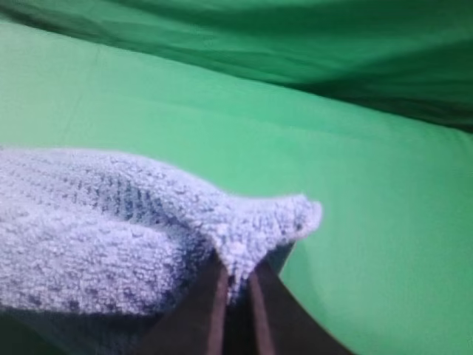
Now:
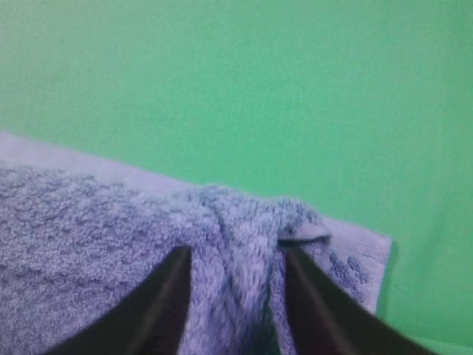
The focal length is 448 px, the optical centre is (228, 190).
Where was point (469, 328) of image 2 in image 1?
out of view
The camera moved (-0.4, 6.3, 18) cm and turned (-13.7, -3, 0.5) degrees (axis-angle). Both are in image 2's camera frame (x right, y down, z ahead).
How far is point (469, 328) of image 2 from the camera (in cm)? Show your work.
Match in image 1: out of view, so can't triangulate
Depth by eye ≈ 24.9 cm
